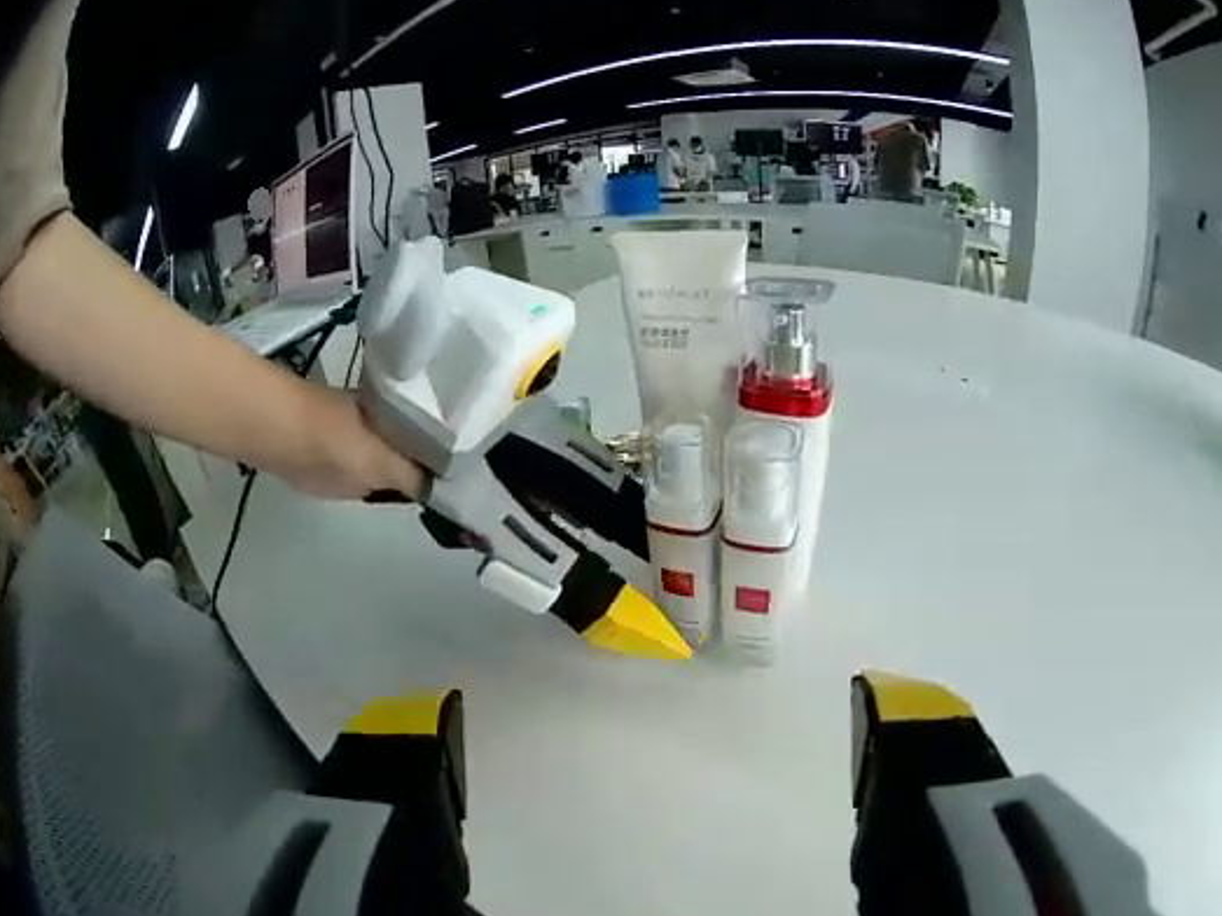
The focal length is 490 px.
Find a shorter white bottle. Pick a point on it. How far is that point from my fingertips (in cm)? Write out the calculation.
Where the fingertips would meet: pixel (698, 671), depth ≈ 12.8 cm
Shorter white bottle: pixel (762, 454), depth ≈ 16.8 cm
Ahead = object depth - fingertip depth = 16.8 - 12.8 = 4.0 cm
Right of the fingertips ≈ 2.5 cm
Down from the fingertips ≈ -6.1 cm
Straight-line distance = √(ahead² + right² + down²) = √(4.0² + 2.5² + (-6.1)²) = 7.7 cm
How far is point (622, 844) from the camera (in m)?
0.154
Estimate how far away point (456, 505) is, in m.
0.177
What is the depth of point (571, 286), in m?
2.793
